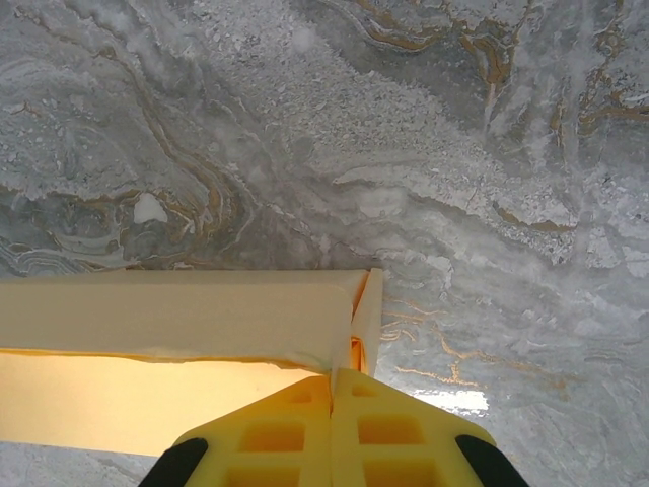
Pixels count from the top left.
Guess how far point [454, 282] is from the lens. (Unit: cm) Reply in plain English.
20.3cm or so.

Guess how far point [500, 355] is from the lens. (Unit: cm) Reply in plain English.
20.3cm or so.

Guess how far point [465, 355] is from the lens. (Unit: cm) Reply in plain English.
20.6cm or so.

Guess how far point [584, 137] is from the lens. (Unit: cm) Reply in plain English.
18.5cm or so.

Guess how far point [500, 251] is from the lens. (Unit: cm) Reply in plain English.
19.7cm or so.

